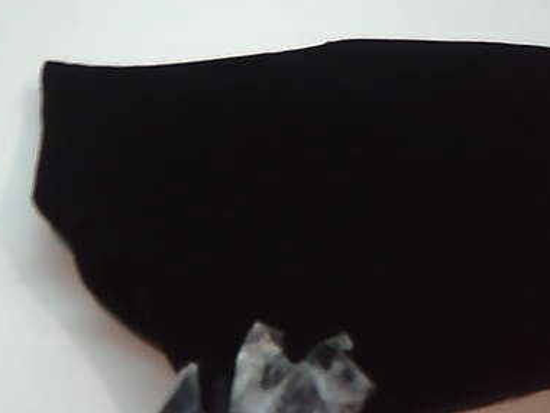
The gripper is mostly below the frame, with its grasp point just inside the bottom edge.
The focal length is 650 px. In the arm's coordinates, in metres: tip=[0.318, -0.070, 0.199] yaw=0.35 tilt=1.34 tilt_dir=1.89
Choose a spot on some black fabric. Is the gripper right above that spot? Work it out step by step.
Black fabric: pixel (497, 212)
Where the gripper would land: below the image
Offset right in the image ≈ 0.153 m
Offset up in the image ≈ 0.186 m
Image right, in the arm's axes = (cos(yaw), sin(yaw)) = (cos(0.35), sin(0.35)) = (0.939, 0.343)
Image up, in the arm's axes = (-sin(yaw), cos(yaw)) = (-0.343, 0.939)
Move = offset right × image right + offset up × image up = 0.153 × (0.939, 0.343) + 0.186 × (-0.343, 0.939) = (0.080, 0.227) m
Target = tip + move = (0.318, -0.070) + (0.080, 0.227) = (0.398, 0.157) m
Distance to move = √(0.080² + 0.227²) = 0.241 m
Lined up (within 0.02 m)? 0.241 ≥ 0.02, so no
